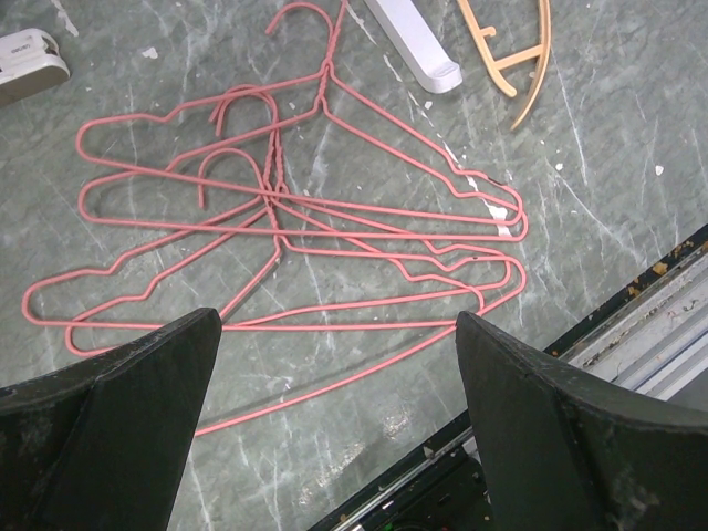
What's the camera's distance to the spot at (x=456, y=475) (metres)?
About 0.386 m from the camera.
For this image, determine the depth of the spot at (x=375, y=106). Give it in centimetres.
The spot at (x=375, y=106) sits about 40.1 cm away.
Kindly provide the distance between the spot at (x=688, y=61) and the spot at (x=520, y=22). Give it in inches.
Best guess: 7.2 in.
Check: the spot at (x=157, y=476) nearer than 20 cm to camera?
yes
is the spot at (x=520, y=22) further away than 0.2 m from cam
yes
